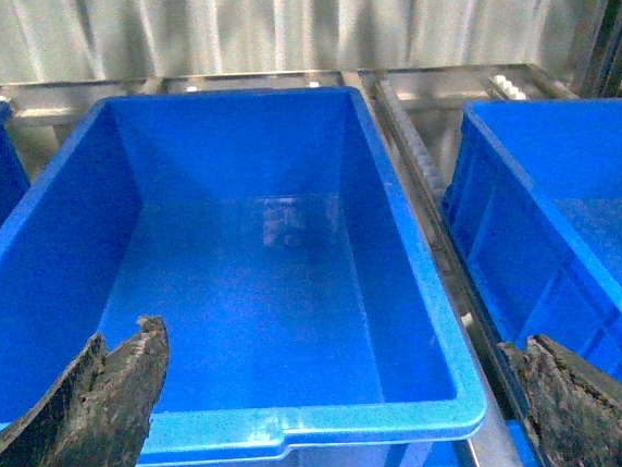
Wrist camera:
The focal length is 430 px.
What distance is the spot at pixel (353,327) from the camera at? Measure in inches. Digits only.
19.6
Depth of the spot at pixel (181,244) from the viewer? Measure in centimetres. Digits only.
62.7
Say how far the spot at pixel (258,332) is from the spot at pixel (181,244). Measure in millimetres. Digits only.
208
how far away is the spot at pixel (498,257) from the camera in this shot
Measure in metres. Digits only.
0.498
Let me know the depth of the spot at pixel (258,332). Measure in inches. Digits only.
19.5
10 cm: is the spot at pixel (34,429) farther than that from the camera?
No.
